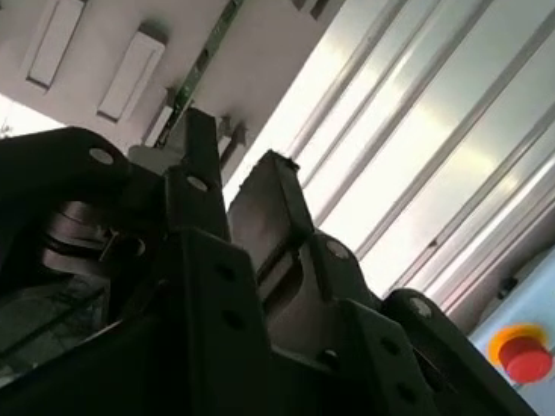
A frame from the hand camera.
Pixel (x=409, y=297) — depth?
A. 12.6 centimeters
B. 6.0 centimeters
A.
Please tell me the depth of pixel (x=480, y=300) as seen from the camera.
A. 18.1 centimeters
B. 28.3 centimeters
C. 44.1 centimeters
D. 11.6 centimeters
C.
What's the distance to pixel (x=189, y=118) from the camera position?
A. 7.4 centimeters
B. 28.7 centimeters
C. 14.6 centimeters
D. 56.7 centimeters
C.
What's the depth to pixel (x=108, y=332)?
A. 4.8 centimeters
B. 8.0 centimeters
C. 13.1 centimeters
B.
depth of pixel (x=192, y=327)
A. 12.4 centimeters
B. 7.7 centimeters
B.
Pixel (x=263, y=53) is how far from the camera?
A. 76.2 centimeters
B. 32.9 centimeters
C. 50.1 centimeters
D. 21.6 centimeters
B.
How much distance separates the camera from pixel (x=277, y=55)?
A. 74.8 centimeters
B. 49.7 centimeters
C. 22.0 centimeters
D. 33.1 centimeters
D.
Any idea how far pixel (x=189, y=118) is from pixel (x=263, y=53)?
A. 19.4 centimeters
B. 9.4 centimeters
A.
